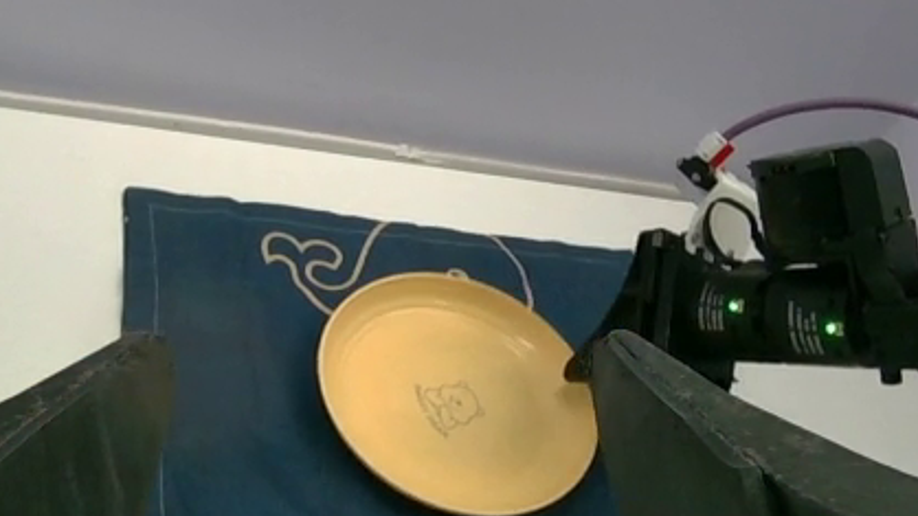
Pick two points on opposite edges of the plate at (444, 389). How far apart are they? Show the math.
Actual size ≈ 20.1 cm
Opposite edges: (326, 329), (589, 461)
Size in pixels = √((589 − 326)² + (461 − 329)²) = 294 px
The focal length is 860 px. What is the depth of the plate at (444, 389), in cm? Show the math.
Depth = focal length × actual size ÷ size in pixels = 860 × 20.1 ÷ 294 = 58.8 cm
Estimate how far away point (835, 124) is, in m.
0.948
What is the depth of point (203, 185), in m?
0.686
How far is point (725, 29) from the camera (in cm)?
82.4
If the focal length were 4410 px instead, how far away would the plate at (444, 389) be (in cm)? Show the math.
Depth = focal length × actual size ÷ size in pixels = 4410 × 20.1 ÷ 294 = 301.5 cm
